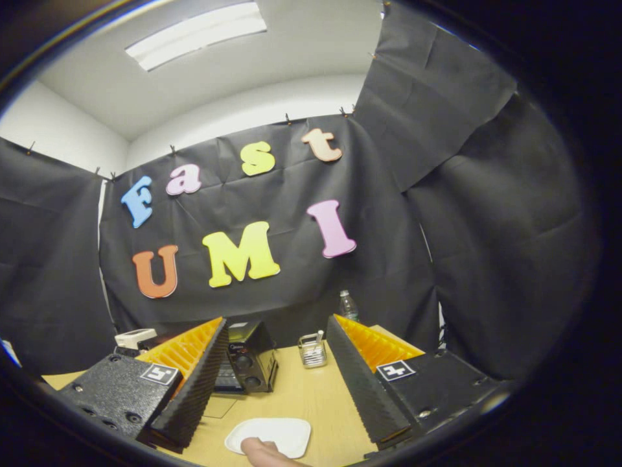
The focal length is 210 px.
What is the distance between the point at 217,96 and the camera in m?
1.94

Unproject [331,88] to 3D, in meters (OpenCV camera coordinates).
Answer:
(0.359, -2.006, 1.963)

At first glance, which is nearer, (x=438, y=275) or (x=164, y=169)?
(x=438, y=275)

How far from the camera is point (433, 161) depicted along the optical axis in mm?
727

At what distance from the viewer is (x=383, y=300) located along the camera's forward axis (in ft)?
2.90

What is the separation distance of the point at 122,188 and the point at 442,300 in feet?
6.97

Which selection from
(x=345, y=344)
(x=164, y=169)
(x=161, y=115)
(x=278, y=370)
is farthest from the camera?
(x=161, y=115)

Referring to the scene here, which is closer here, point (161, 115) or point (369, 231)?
point (369, 231)

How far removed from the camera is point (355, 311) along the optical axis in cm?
66.9

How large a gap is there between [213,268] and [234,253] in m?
0.14

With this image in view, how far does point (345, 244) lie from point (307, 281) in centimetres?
25.8

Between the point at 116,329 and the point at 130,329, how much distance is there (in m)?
0.12

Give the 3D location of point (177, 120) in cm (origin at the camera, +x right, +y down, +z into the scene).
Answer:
(-160.9, -168.1, 186.3)

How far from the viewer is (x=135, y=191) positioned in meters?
1.02

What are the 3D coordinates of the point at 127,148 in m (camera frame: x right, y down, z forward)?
(-2.387, -1.368, 1.736)

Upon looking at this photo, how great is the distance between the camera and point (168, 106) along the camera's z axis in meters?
1.68

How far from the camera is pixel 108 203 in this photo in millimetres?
928

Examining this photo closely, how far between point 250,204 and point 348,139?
792 millimetres

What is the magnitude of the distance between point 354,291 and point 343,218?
0.40 m

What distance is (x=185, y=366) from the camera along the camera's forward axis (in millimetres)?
72

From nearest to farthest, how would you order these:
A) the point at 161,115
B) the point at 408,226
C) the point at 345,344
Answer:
the point at 345,344 → the point at 408,226 → the point at 161,115

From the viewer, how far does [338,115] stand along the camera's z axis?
52.89 inches

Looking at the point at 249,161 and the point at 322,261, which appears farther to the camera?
the point at 249,161
